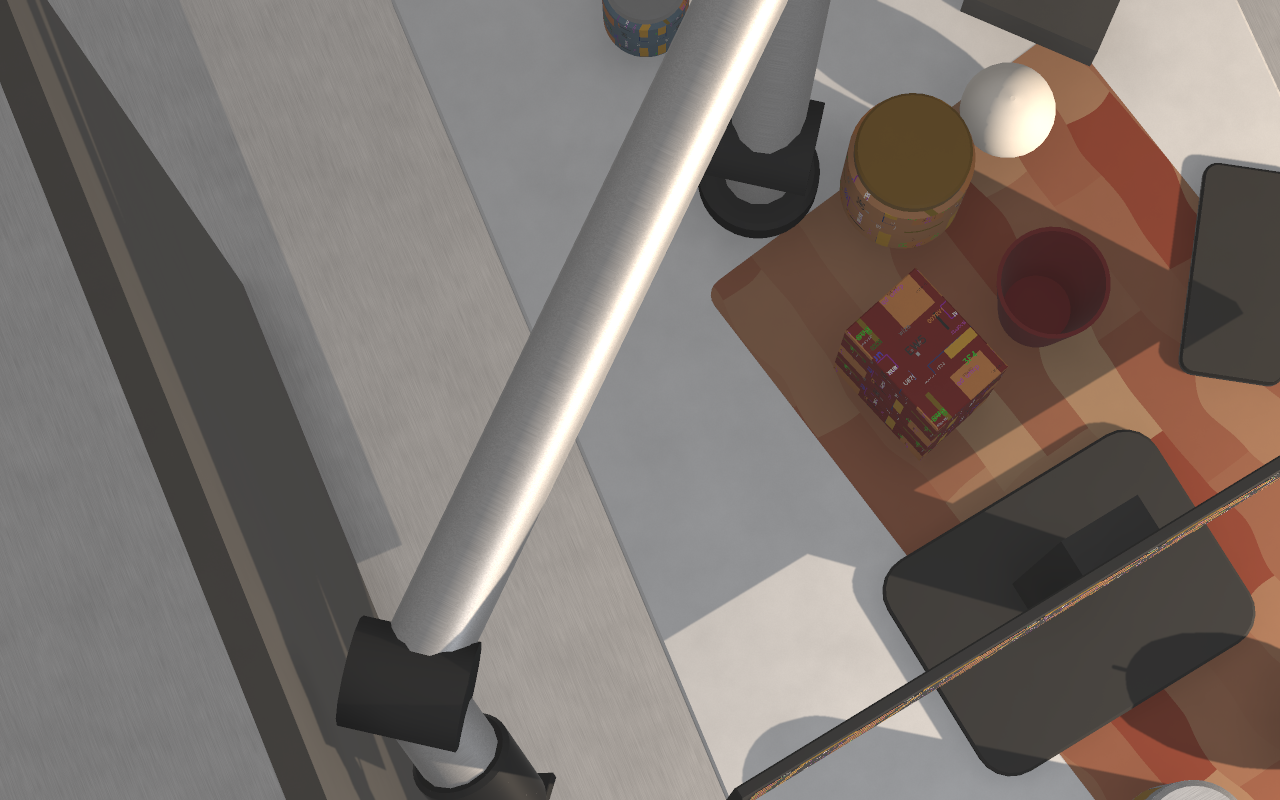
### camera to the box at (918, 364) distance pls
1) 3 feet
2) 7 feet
2

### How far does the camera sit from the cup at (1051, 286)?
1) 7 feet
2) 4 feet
1

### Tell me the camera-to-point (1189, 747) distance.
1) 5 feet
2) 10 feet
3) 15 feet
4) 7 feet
4

